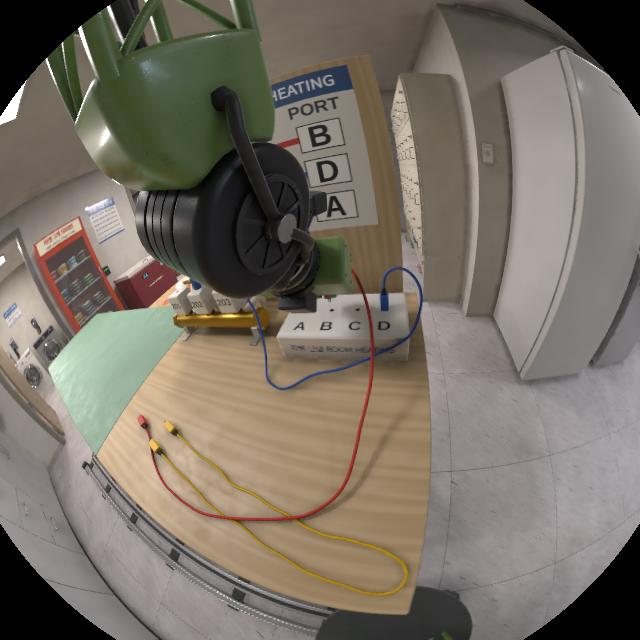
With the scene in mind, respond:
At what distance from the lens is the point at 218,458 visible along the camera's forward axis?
24.6cm

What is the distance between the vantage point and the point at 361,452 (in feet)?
0.750

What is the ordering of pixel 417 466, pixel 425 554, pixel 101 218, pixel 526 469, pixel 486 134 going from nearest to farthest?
pixel 417 466 → pixel 425 554 → pixel 526 469 → pixel 486 134 → pixel 101 218

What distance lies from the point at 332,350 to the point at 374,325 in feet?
0.238

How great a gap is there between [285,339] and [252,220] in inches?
10.59

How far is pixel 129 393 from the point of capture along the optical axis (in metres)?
0.373

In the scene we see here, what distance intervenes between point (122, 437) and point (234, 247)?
0.464 meters

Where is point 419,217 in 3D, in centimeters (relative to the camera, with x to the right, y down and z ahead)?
(73.5, -75.7, 146.3)

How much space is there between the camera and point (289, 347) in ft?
1.178

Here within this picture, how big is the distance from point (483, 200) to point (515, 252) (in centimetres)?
37.4

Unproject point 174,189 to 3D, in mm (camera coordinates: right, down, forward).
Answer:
(-67, -60, 78)

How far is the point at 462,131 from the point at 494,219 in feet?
2.056

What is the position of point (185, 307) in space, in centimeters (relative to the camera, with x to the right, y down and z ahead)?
(-29.3, -2.7, 43.9)

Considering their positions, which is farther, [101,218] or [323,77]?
[101,218]

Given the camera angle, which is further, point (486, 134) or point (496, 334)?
point (496, 334)

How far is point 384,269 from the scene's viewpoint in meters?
0.424

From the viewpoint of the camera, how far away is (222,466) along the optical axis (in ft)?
0.776

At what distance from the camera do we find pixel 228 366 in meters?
0.390

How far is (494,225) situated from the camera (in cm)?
106.8

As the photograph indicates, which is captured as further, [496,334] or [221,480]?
[496,334]

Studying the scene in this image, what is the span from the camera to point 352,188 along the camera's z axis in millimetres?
341

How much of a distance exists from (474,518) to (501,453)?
13.85 inches

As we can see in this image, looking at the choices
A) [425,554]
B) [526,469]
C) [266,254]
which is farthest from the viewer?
[526,469]
